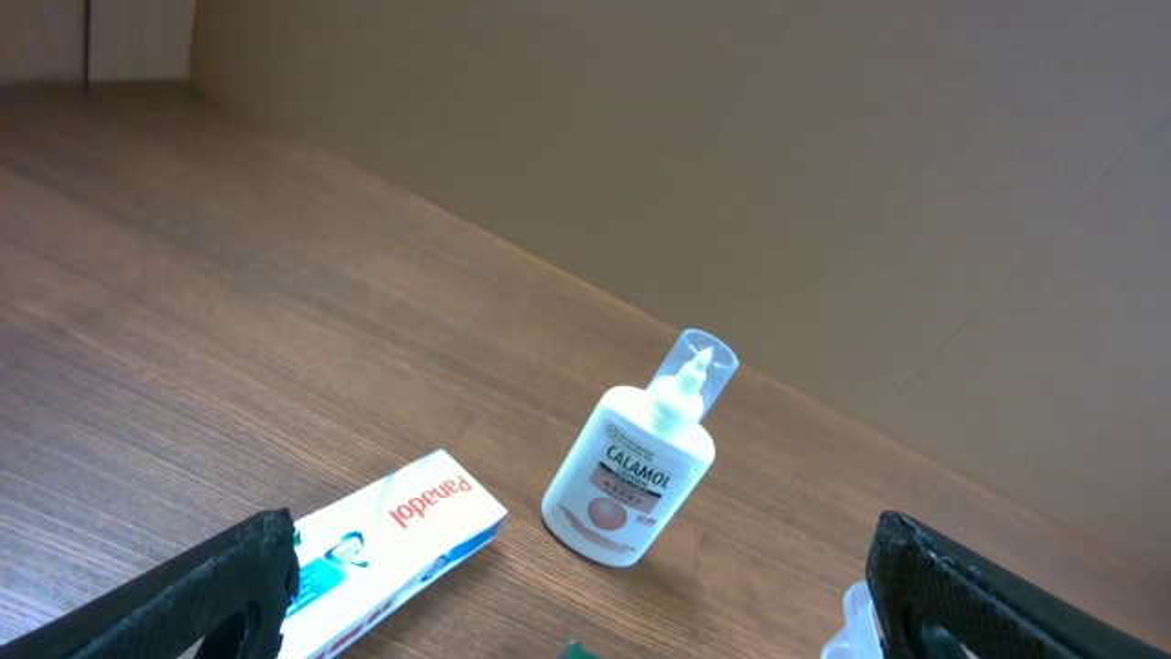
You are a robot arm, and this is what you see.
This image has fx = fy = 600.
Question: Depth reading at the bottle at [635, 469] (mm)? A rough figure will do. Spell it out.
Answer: two hundred eighty-nine millimetres

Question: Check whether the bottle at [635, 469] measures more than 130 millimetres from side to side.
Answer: no

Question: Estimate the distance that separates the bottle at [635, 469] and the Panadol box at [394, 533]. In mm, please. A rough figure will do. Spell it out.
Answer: one hundred fourteen millimetres

